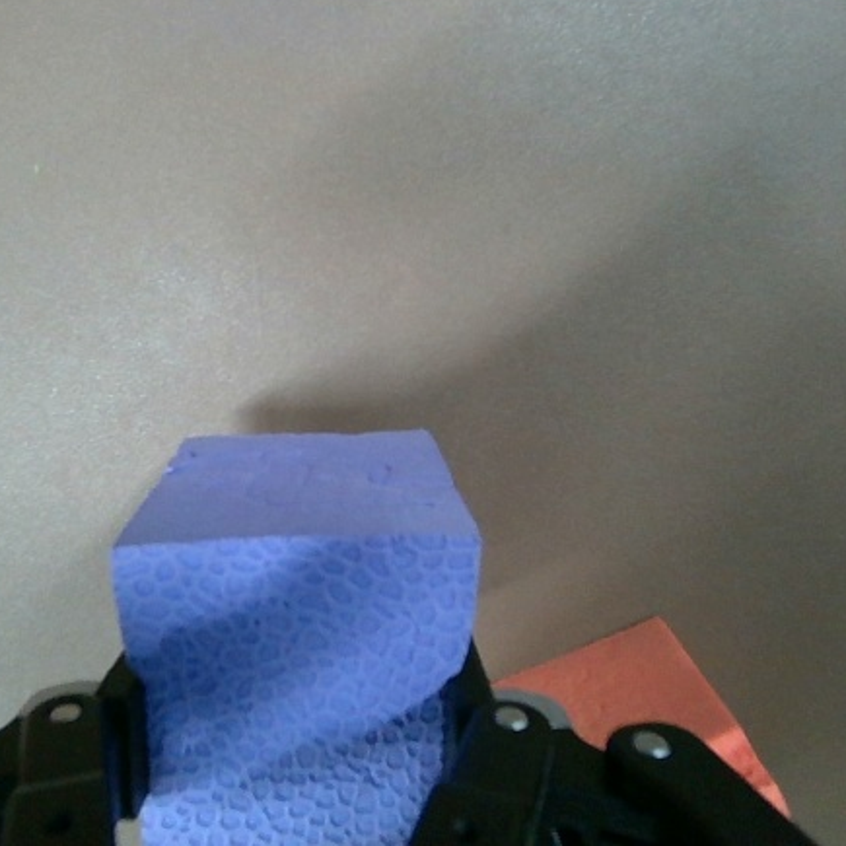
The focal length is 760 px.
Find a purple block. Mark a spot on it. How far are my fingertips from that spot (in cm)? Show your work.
Where the fingertips would meet: pixel (306, 672), depth ≈ 16.4 cm
Purple block: pixel (298, 568), depth ≈ 11.9 cm
Forward = object depth − fingertip depth = 11.9 − 16.4 = -4.5 cm
Right of the fingertips ≈ 0.2 cm
Down from the fingertips ≈ -3.4 cm
Distance = √(forward² + right² + down²) = √((-4.5)² + 0.2² + (-3.4)²) = 5.6 cm
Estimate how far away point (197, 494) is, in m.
0.135
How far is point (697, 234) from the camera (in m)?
0.197
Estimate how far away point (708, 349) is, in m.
0.202
